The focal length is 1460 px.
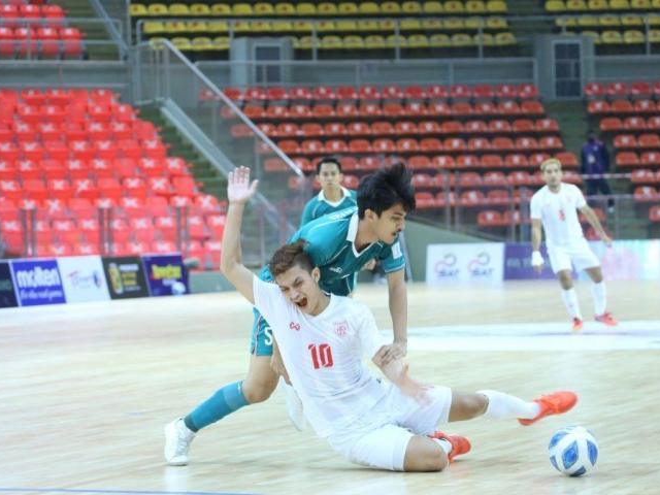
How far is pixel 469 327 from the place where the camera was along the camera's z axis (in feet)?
59.5

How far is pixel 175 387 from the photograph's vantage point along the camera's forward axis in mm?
11996

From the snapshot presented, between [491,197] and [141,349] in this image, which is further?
[491,197]

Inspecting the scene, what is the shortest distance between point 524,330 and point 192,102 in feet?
54.7

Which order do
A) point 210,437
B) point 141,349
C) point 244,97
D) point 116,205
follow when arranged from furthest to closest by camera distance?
1. point 244,97
2. point 116,205
3. point 141,349
4. point 210,437

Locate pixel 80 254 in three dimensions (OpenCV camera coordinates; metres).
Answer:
(-4.51, 0.12, 26.33)

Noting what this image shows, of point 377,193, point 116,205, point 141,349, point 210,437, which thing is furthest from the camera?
point 116,205

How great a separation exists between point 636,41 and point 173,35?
12701 millimetres

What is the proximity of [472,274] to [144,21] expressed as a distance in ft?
39.3

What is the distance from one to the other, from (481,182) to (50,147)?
9.07 m

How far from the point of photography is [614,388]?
1118cm

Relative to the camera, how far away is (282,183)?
28.9 m

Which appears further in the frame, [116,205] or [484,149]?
[484,149]

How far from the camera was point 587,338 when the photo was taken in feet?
52.6

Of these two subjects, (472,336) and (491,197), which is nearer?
(472,336)

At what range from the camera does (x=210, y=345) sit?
52.8ft

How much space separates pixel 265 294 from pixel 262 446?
1440mm

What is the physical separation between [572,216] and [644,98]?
21537 millimetres

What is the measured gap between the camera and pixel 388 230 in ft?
24.4

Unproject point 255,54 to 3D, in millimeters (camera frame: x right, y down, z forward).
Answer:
(-1932, -4996, 37576)

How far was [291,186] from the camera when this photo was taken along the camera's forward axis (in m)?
28.9

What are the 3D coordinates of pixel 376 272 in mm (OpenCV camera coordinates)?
(1010, 544, 31340)

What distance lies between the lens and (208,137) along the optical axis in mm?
31975
